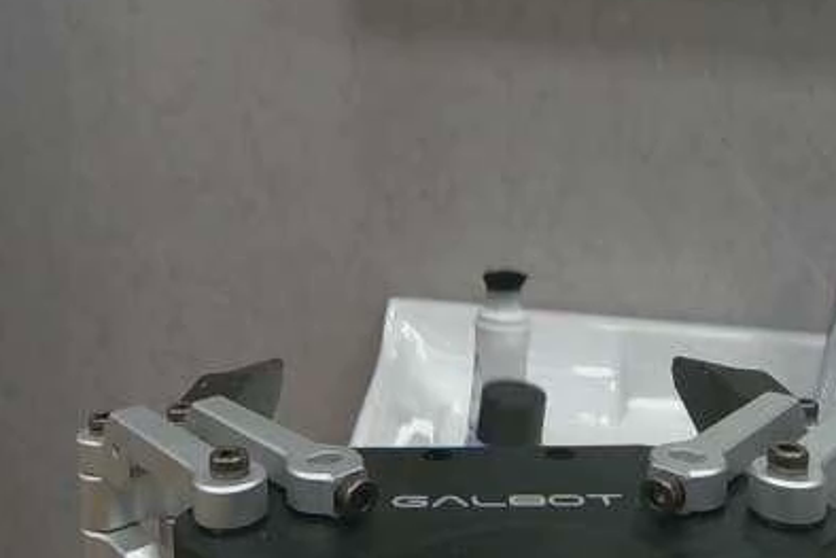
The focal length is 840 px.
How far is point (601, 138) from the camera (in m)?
0.746
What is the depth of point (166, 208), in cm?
77.0
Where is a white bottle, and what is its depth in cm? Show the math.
Location: (501, 321)
Edges: (476, 355), (527, 358)
Span in pixels = √((527 - 476)² + (358 - 355)²) = 51 px
True span ≈ 3.4 cm
Depth = focal length × true span / span in pixels = 840 × 3.4 / 51 = 56.0 cm
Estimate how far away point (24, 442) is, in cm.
80.9
